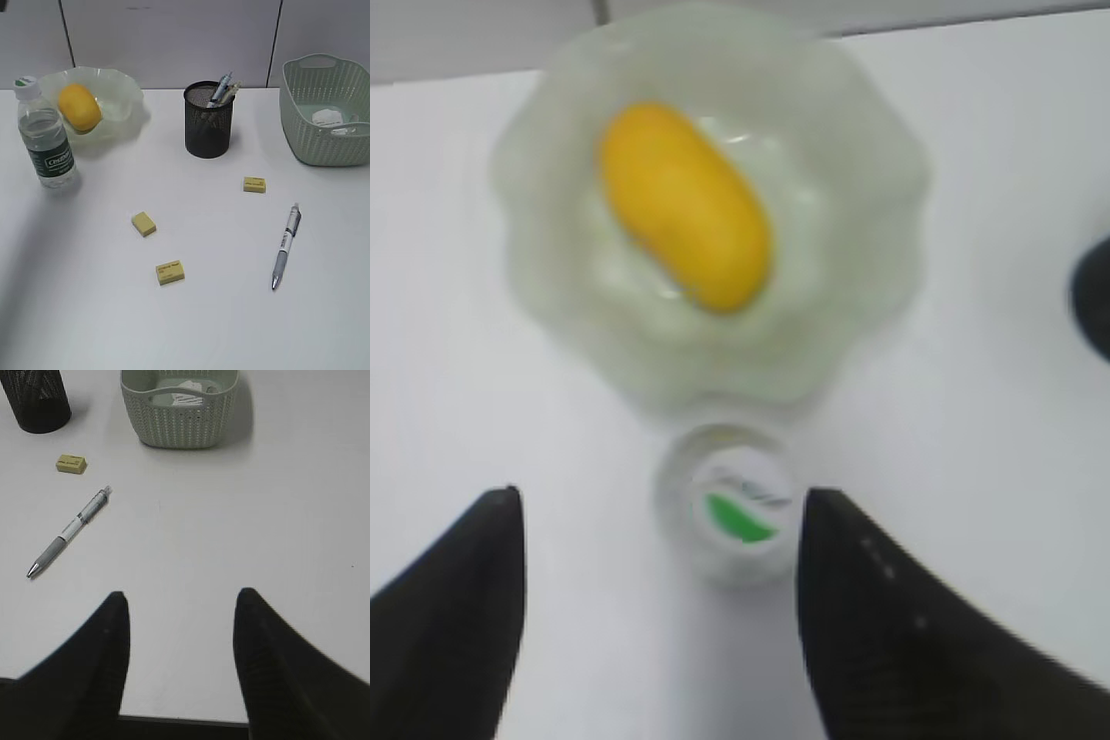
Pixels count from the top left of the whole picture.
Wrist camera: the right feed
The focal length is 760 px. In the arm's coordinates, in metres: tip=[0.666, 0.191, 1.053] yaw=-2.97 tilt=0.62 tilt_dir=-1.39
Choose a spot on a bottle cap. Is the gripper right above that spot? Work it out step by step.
Bottle cap: at (742, 512)
Where the gripper would land: (649, 536)
Gap right in the picture ≈ 0.048 m
Gap up in the picture ≈ 0.012 m
Picture right, in the arm's axes = (cos(yaw), sin(yaw)) = (cos(-2.97), sin(-2.97)) = (-0.985, -0.171)
Picture up, in the arm's axes = (-sin(yaw), cos(yaw)) = (0.171, -0.985)
Move = gap right · picture right + gap up · picture up = 0.048 · (-0.985, -0.171) + 0.012 · (0.171, -0.985) = (-0.045, -0.020) m
Goal = tip + move = (0.666, 0.191) + (-0.045, -0.020) = (0.621, 0.171) m
Distance to move = √((-0.045)² + (-0.020)²) = 0.049 m
Lined up (within 0.02 m)? 0.049 ≥ 0.02, so no
